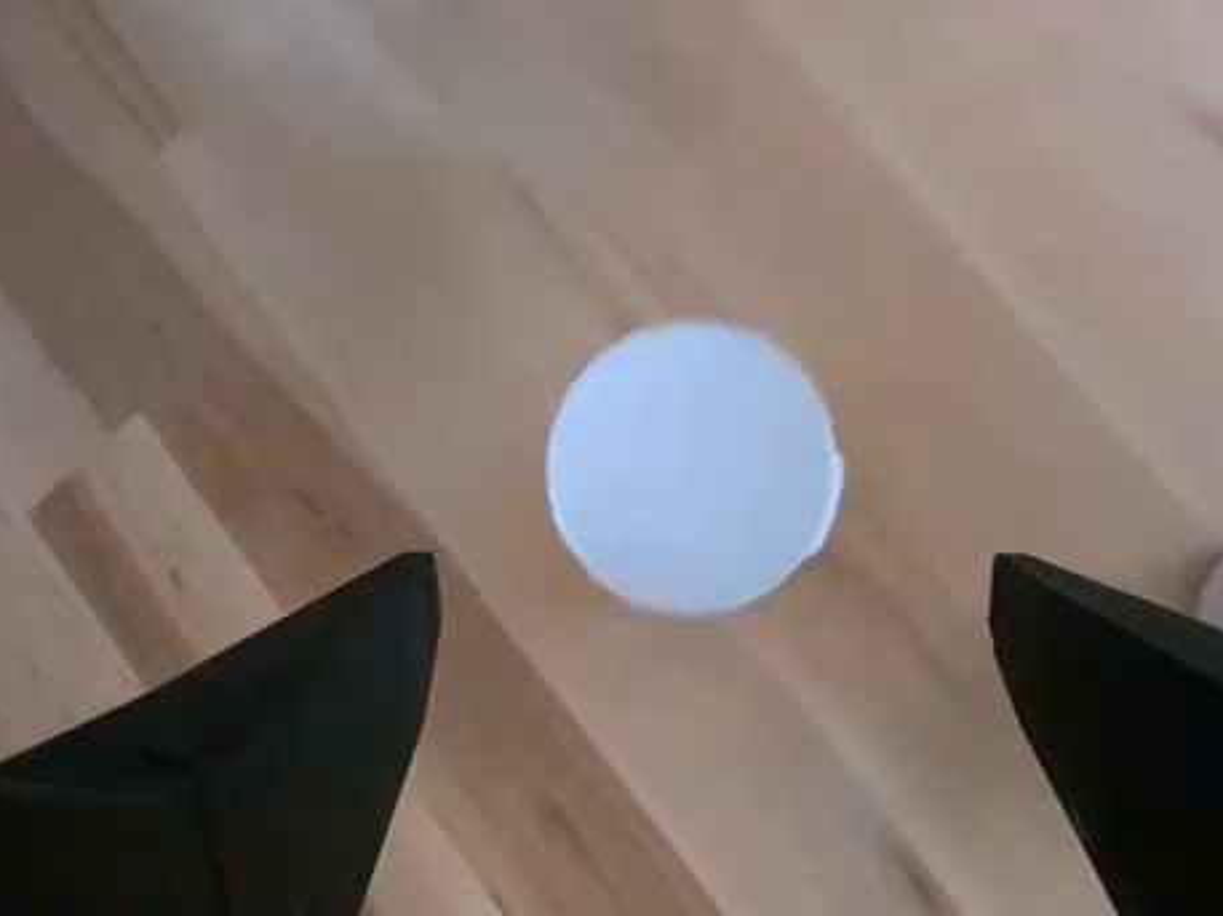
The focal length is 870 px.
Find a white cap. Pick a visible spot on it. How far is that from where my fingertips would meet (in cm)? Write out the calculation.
Where the fingertips would meet: at (724, 586), depth: about 10.9 cm
White cap: at (692, 458), depth: about 13.1 cm
Ahead = object depth - fingertip depth = 13.1 - 10.9 = 2.2 cm
Right of the fingertips: about -0.3 cm
Down from the fingertips: about -1.6 cm
Distance = sqrt(ahead^2 + right^2 + down^2) = sqrt(2.2^2 + (-0.3)^2 + (-1.6)^2) = 2.7 cm
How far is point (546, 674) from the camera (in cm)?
20.4
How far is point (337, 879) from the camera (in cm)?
8.0
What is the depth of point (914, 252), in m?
0.19
